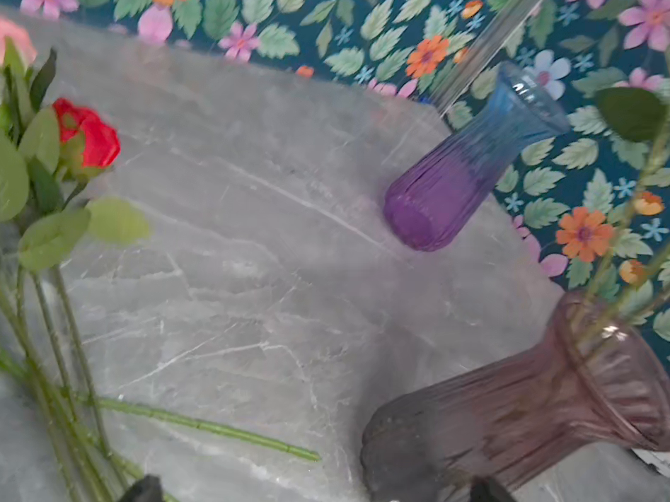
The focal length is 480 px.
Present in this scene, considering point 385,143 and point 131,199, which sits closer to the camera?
point 131,199

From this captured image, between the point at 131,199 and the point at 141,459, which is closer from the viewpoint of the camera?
the point at 141,459

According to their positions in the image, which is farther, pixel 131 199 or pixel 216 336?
pixel 131 199

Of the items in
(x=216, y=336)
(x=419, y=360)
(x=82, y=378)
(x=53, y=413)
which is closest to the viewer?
(x=53, y=413)

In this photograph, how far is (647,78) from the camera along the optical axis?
744 millimetres

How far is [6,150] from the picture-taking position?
31.6 cm

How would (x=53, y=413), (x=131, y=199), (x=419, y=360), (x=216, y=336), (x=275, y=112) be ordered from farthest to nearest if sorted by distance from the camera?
1. (x=275, y=112)
2. (x=419, y=360)
3. (x=131, y=199)
4. (x=216, y=336)
5. (x=53, y=413)

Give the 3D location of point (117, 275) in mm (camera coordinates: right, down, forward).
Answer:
(-176, 18, 380)

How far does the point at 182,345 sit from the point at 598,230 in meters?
0.73

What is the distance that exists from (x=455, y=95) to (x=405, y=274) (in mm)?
527

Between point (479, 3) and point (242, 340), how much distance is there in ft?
2.38

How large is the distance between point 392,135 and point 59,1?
1.617 feet

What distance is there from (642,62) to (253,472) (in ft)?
2.62

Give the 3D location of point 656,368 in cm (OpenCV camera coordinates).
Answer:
(21.1, 7.2, 31.8)

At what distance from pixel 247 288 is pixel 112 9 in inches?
14.31

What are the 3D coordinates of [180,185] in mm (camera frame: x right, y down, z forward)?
(-156, -62, 470)

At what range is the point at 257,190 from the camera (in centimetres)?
52.9

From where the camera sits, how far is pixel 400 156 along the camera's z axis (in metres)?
0.76

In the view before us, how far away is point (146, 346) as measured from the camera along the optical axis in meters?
0.36

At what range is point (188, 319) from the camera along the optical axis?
394 millimetres

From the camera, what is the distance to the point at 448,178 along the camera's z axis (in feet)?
1.90

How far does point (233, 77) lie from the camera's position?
2.057ft

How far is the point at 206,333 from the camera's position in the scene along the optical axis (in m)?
0.40
